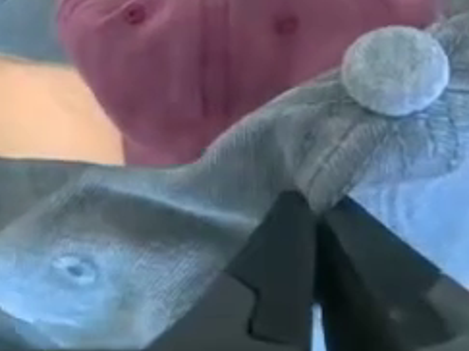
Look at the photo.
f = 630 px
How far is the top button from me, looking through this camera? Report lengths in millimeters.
112
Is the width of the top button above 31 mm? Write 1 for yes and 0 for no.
0
